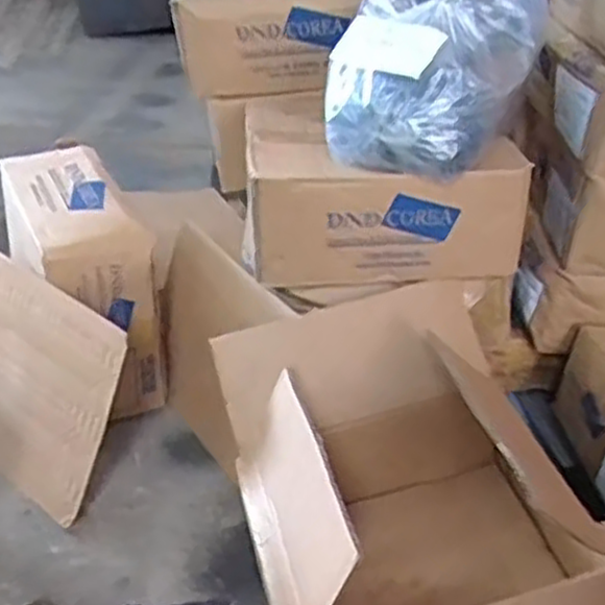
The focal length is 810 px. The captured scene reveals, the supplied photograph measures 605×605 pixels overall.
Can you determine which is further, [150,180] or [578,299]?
[150,180]

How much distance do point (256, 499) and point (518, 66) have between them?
0.574 m

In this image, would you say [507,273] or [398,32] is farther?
[507,273]

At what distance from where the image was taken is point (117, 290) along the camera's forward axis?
1046mm

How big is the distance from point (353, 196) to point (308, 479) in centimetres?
33.1

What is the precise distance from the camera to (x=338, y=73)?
0.937 metres

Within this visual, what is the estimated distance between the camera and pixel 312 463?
2.485 feet

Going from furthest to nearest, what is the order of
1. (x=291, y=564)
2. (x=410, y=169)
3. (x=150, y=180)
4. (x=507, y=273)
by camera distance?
(x=150, y=180) > (x=507, y=273) > (x=410, y=169) > (x=291, y=564)

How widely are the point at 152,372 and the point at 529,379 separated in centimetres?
52.5

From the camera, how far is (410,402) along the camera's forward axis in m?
0.997

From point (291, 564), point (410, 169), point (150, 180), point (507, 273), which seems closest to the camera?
point (291, 564)

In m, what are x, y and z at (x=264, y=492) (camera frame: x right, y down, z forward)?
(-0.039, 0.198, 0.844)

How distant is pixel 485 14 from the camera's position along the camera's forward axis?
94.2 cm

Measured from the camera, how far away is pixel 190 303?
1.146 m

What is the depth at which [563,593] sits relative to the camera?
69.2 cm

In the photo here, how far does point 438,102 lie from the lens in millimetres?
873

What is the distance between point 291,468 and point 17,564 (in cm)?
38.1

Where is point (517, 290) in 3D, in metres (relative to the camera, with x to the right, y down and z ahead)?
(0.295, -0.016, 1.103)

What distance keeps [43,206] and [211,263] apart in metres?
0.233

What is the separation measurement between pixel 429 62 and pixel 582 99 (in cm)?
20.3

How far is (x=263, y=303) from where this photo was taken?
1.004 metres

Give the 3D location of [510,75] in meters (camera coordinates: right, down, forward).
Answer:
(0.239, -0.260, 0.930)

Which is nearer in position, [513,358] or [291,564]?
[291,564]
